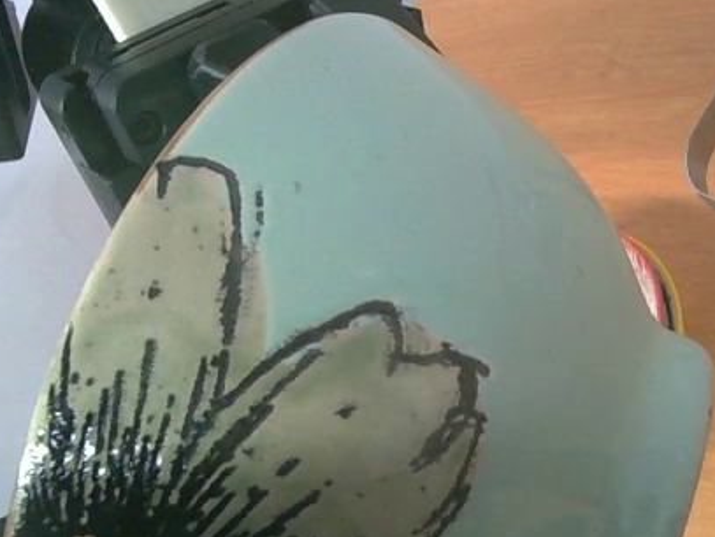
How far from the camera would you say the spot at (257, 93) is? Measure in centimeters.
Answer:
7.8 cm
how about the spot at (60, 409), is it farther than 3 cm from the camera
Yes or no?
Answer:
yes
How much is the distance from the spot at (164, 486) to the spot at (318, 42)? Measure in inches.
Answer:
2.1 in
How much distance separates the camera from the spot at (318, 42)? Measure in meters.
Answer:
0.084 m
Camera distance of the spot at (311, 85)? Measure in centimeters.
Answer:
8.0 cm
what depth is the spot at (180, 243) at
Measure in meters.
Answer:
0.072 m
